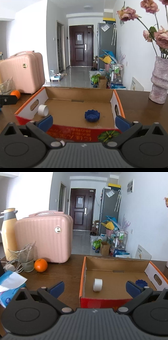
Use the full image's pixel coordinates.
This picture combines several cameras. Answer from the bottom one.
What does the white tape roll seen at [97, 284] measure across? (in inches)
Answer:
1.2 in
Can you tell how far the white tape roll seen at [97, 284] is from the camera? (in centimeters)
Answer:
30.9 cm
